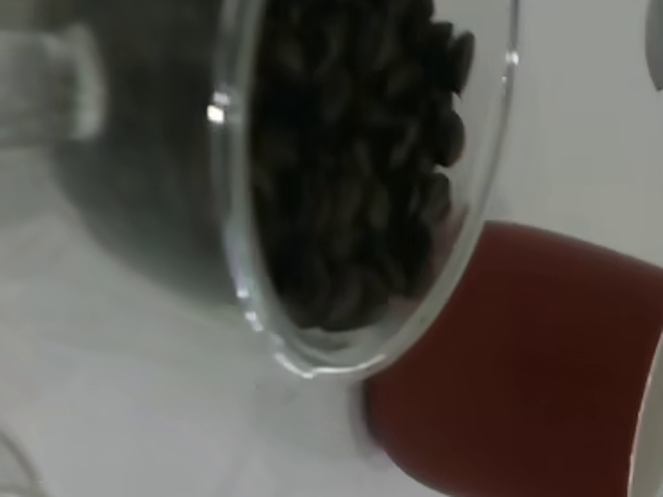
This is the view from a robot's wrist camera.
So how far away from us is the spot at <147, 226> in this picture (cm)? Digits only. 14.5
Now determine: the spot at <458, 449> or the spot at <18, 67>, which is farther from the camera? spot at <458, 449>
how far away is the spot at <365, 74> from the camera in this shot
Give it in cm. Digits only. 16.8
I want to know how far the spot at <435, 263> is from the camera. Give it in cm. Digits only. 18.1
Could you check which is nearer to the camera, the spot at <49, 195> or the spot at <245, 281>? spot at <245, 281>
